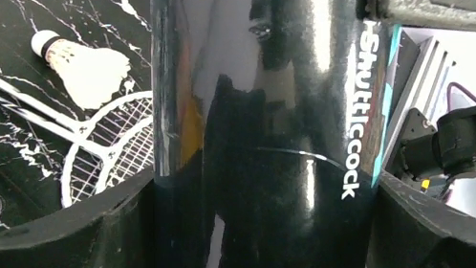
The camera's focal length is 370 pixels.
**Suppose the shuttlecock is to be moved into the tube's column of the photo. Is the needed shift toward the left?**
no

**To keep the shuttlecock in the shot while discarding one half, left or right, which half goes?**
right

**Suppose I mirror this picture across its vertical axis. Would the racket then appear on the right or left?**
right

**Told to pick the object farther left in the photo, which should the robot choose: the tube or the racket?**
the racket

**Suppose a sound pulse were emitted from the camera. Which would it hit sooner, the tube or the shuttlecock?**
the tube

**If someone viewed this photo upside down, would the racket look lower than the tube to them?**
no

